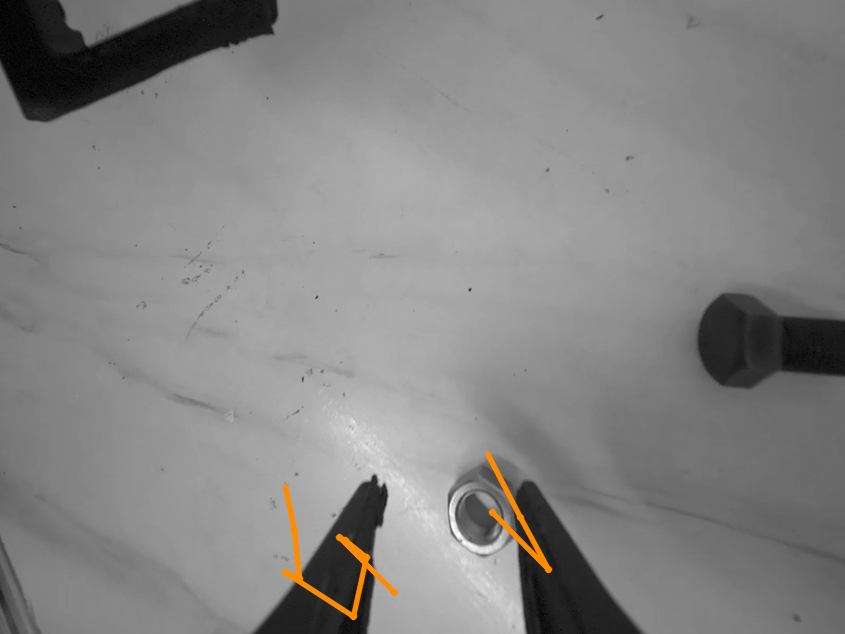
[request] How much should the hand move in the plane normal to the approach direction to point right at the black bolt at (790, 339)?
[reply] The in-plane displacement between the gripper axis and the black bolt at (790, 339) amounts to 10.0 cm to the right and 3.3 cm up.
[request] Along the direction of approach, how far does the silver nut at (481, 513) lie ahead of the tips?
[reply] In the pointing direction, the distance still to close between the jaws and the silver nut at (481, 513) is 2.4 cm.
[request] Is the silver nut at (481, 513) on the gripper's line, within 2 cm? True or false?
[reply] false
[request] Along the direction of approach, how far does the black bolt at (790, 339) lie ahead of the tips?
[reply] Depth-wise, along the approach, the black bolt at (790, 339) lies in front of the fingers by 2.3 cm.
